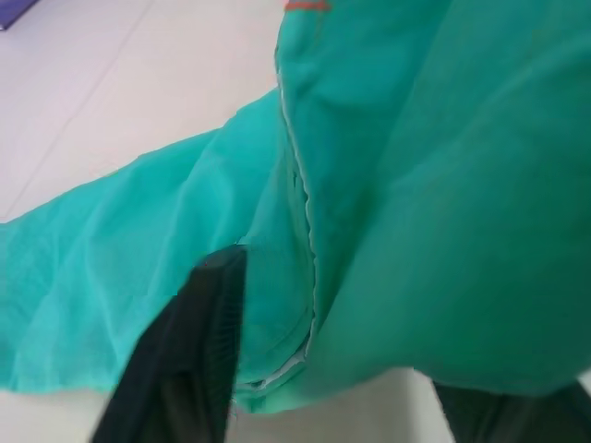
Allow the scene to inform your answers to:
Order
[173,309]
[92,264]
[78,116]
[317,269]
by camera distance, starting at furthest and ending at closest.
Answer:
[78,116], [92,264], [317,269], [173,309]

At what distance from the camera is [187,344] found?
0.212 feet

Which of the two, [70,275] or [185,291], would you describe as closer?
[185,291]

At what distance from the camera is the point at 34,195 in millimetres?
205

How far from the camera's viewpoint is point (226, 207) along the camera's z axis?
130 millimetres

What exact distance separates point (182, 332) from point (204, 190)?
8.0 cm

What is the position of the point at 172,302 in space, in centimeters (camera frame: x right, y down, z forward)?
(-2.5, 1.6, 7.4)

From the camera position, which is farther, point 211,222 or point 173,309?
point 211,222

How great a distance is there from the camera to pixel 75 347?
152 mm

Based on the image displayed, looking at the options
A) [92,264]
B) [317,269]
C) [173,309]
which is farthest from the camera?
[92,264]

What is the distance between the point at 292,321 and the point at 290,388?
20 millimetres

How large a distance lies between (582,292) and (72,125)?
0.296 metres

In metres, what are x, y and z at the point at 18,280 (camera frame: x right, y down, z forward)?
(-0.139, 0.028, 0.180)

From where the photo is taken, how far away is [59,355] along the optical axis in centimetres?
15.5

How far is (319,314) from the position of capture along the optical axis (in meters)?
0.102

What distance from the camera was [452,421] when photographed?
75 millimetres

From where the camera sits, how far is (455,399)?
7.2 centimetres

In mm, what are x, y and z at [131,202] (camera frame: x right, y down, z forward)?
(-75, -10, 167)

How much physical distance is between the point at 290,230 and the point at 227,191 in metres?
0.037

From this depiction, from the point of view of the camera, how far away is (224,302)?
0.248 ft

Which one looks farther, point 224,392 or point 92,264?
point 92,264

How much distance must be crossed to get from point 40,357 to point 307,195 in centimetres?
14.6

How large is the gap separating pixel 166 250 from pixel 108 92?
0.199m
